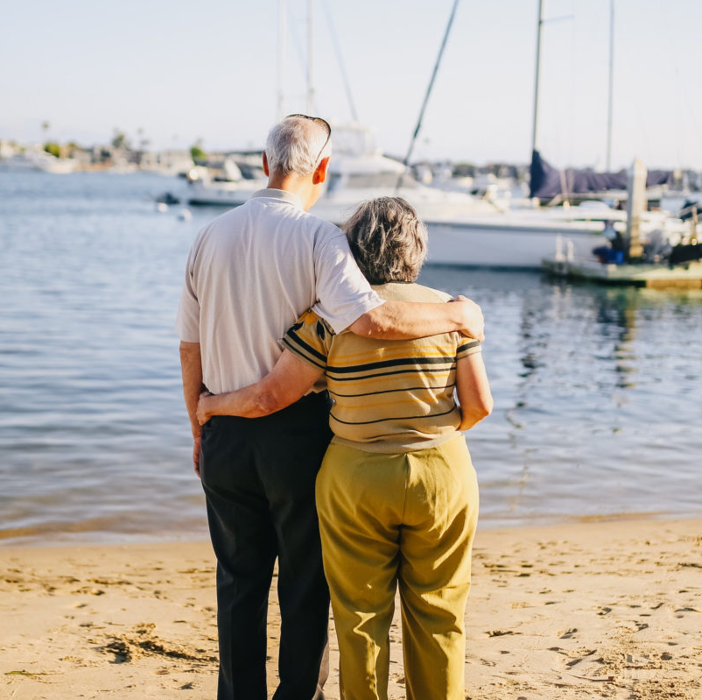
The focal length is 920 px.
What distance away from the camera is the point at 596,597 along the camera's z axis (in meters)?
4.86

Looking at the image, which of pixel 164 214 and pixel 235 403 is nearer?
pixel 235 403

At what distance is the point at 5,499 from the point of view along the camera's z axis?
7.38 m

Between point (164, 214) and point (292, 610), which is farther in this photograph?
point (164, 214)

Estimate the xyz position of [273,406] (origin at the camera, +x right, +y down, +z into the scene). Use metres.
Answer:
(-0.24, 0.17, 2.84)

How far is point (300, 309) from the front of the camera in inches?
115

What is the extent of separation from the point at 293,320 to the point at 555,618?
2.40m

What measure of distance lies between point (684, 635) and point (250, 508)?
7.43 ft

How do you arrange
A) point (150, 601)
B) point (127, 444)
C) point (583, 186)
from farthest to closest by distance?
point (583, 186)
point (127, 444)
point (150, 601)

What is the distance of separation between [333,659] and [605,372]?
1104cm

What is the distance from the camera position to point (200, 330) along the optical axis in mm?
3034

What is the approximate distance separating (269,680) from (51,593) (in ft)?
6.39

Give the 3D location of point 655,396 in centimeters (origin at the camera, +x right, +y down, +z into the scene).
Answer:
(412, 63, 1243)

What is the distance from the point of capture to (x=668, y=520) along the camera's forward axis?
7128 mm

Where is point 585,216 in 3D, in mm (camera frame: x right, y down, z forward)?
(7782, -4420, 30568)

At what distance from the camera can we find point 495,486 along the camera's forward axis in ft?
26.3

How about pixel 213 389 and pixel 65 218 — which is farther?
pixel 65 218

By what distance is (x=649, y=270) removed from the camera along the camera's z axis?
26095 mm

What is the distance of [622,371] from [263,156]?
1235 centimetres

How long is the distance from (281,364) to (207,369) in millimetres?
329

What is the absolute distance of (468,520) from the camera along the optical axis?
9.36 feet

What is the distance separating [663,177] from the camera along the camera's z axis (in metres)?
34.8

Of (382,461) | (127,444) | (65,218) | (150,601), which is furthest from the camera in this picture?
(65,218)
